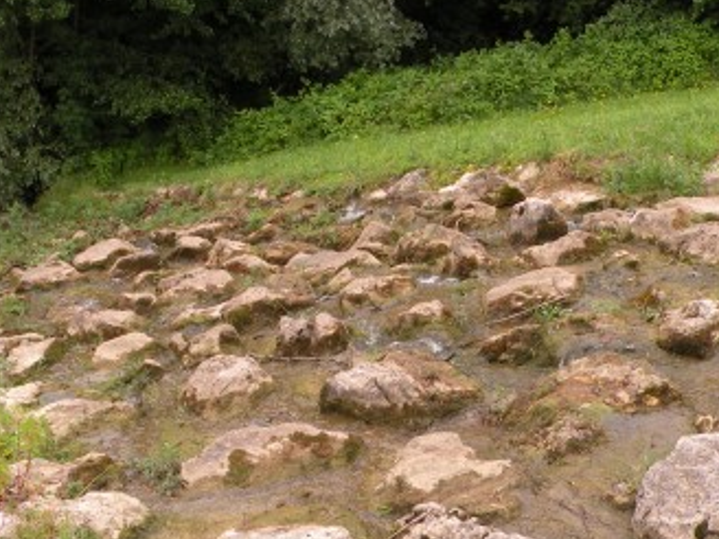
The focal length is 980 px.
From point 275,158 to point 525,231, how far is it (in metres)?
7.11

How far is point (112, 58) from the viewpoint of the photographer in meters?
16.7

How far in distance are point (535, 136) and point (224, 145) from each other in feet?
22.1

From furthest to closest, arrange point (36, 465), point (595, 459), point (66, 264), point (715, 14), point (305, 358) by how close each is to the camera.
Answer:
point (715, 14) > point (66, 264) > point (305, 358) > point (36, 465) > point (595, 459)

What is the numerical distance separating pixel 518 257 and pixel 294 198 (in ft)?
15.3

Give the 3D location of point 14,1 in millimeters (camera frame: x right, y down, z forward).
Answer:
(-4625, -3586, 14291)

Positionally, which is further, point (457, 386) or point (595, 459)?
point (457, 386)

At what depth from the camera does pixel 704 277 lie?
5670 mm

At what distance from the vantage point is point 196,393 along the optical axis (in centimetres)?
549

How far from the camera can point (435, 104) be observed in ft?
47.4

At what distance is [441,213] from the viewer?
339 inches

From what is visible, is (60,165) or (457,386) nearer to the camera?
(457,386)

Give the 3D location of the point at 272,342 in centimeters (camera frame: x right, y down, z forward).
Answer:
(-55, 48, 638)

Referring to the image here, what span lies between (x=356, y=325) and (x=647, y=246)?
201cm

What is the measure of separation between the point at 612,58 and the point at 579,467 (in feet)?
39.9

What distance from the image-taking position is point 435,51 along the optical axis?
19499 mm

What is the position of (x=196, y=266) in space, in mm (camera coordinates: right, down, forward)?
(-1503, -15, 9380)

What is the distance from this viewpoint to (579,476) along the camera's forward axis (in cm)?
381

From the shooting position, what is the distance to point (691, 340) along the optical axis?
4675 millimetres

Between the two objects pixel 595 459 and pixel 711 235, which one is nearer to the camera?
pixel 595 459

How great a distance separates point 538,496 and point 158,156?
13030mm

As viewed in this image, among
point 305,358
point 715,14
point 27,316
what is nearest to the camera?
point 305,358

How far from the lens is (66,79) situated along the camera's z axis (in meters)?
16.3
